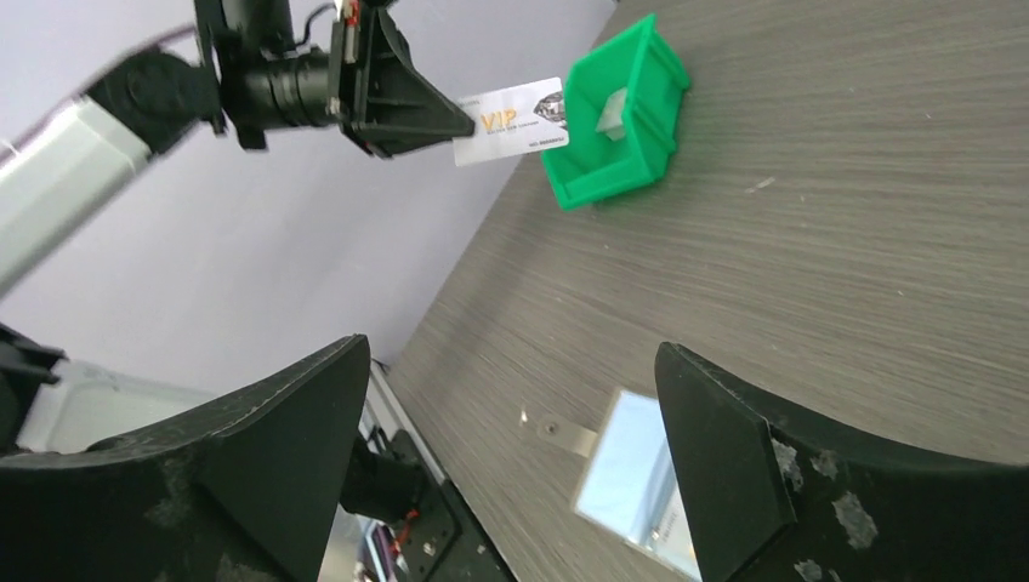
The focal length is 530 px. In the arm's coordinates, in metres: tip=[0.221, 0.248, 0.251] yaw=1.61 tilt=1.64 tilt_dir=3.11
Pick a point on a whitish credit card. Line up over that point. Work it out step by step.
Whitish credit card: at (516, 114)
Going straight down, the gripper lands at: (841, 556)
Error right in the picture ≈ -0.042 m
Error up in the picture ≈ 0.270 m
Picture right, in the arm's axes = (cos(yaw), sin(yaw)) = (cos(1.61), sin(1.61)) = (-0.039, 0.999)
Picture up, in the arm's axes = (-sin(yaw), cos(yaw)) = (-0.999, -0.039)
Move = error right × picture right + error up × picture up = -0.042 × (-0.039, 0.999) + 0.270 × (-0.999, -0.039) = (-0.268, -0.052) m
New position = tip + move = (0.221, 0.248) + (-0.268, -0.052) = (-0.047, 0.196) m
Length of the move = √((-0.268)² + (-0.052)²) = 0.273 m
Lined up before moving (within 0.02 m)? 0.273 ≥ 0.02, so no
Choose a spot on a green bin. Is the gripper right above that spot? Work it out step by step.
Green bin: at (612, 172)
Going straight down, the gripper lands at: (841, 556)
Error right in the picture ≈ -0.049 m
Error up in the picture ≈ 0.353 m
Picture right, in the arm's axes = (cos(yaw), sin(yaw)) = (cos(1.61), sin(1.61)) = (-0.039, 0.999)
Picture up, in the arm's axes = (-sin(yaw), cos(yaw)) = (-0.999, -0.039)
Move = error right × picture right + error up × picture up = -0.049 × (-0.039, 0.999) + 0.353 × (-0.999, -0.039) = (-0.351, -0.063) m
New position = tip + move = (0.221, 0.248) + (-0.351, -0.063) = (-0.130, 0.185) m
Length of the move = √((-0.351)² + (-0.063)²) = 0.357 m
Lined up (within 0.02 m)? 0.357 ≥ 0.02, so no
